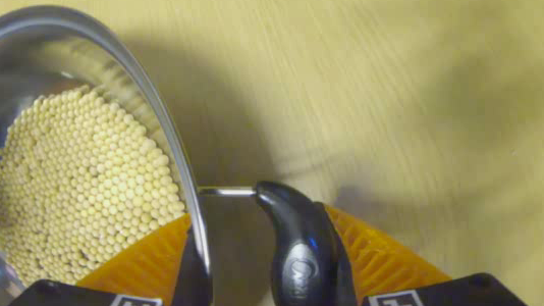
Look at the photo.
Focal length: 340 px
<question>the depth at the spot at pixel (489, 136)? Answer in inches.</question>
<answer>The spot at pixel (489, 136) sits about 6.7 inches away.</answer>
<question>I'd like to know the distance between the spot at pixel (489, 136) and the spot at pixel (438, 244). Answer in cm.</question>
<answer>Just about 7.8 centimeters.</answer>
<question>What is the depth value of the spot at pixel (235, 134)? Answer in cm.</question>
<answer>19.4 centimeters or so.</answer>
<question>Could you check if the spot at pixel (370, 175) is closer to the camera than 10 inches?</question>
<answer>yes</answer>
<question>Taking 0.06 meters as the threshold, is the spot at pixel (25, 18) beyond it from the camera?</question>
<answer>yes</answer>
